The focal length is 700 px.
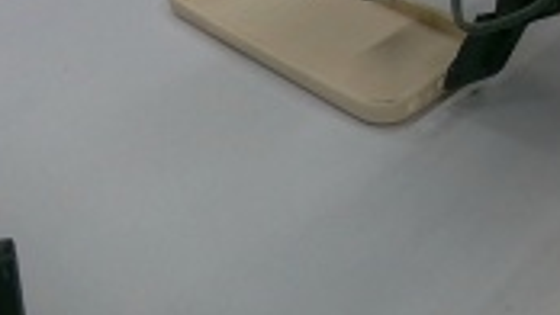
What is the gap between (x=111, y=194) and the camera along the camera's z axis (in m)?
0.287

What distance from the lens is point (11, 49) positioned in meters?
0.383

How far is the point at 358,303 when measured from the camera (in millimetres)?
233

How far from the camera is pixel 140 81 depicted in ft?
1.138

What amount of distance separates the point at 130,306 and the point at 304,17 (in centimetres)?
19.3

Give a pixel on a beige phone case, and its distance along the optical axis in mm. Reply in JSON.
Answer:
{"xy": [307, 20], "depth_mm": 371}

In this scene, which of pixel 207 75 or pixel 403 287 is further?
pixel 207 75

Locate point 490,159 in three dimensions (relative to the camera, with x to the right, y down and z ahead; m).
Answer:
(0.086, 0.001, 0.281)

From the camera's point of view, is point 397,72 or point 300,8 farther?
point 300,8

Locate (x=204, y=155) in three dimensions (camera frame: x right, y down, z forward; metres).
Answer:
(-0.032, 0.000, 0.300)

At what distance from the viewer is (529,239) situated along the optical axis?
247 mm

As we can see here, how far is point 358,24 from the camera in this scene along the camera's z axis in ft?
1.195

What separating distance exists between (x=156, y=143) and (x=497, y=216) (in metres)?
0.148

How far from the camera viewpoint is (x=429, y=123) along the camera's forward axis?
0.301m

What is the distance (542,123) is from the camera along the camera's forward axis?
29.4cm

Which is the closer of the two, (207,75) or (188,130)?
(188,130)

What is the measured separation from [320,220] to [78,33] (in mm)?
196

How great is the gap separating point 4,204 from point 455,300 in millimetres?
183
